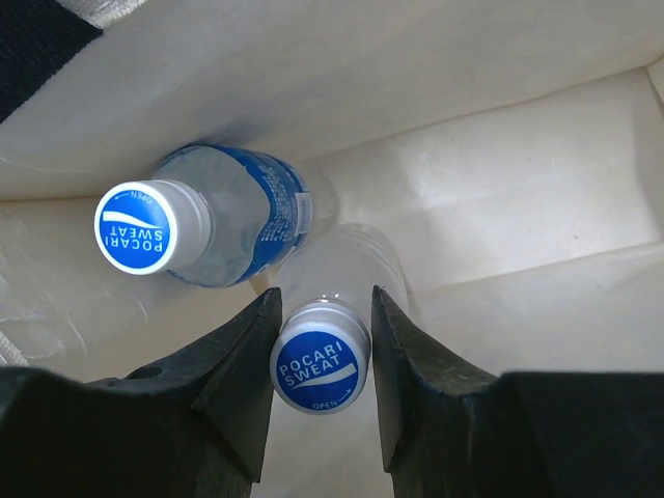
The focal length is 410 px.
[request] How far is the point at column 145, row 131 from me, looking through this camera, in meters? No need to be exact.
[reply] About 0.13 m
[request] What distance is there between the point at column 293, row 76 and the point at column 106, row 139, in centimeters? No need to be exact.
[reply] About 7 cm
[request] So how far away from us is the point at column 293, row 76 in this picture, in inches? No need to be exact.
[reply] About 6 in
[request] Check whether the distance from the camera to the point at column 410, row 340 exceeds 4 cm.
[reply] Yes
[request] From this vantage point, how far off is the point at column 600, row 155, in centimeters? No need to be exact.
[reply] About 28 cm
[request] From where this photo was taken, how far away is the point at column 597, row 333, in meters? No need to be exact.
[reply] About 0.22 m
